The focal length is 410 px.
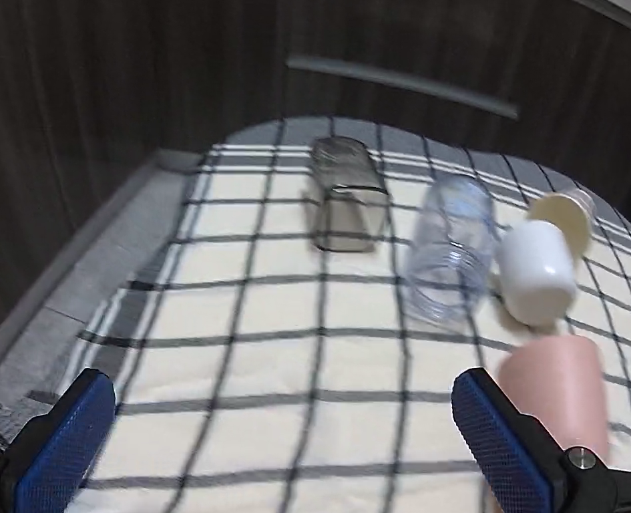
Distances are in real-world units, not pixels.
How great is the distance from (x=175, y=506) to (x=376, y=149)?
436mm

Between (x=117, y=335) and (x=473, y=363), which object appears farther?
(x=473, y=363)

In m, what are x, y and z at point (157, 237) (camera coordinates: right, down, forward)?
(-0.421, -0.051, 1.038)

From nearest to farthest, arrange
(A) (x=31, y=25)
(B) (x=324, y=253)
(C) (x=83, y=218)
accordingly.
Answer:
(B) (x=324, y=253) → (A) (x=31, y=25) → (C) (x=83, y=218)

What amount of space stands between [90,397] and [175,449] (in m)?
0.143

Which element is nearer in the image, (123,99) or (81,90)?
(81,90)

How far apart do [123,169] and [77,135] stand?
240 millimetres

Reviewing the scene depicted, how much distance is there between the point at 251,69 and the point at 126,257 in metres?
0.584

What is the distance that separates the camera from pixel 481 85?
871 millimetres

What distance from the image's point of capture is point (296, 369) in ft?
0.843

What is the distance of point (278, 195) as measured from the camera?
0.395 meters

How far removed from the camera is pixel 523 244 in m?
0.298

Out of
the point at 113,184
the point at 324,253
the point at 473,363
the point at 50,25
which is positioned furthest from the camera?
the point at 113,184

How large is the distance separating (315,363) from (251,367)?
0.138 ft

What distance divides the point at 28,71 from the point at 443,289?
77.3 centimetres

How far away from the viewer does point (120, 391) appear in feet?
0.737

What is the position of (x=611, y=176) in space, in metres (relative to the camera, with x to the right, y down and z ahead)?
(0.834, -0.221, 0.906)

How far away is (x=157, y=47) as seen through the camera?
0.957 metres

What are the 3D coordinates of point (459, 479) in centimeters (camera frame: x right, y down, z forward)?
(8.9, 13.3, 20.9)

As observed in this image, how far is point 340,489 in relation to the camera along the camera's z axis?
201mm

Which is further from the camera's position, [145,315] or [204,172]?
[204,172]

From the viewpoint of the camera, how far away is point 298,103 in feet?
3.307

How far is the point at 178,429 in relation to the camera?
214mm
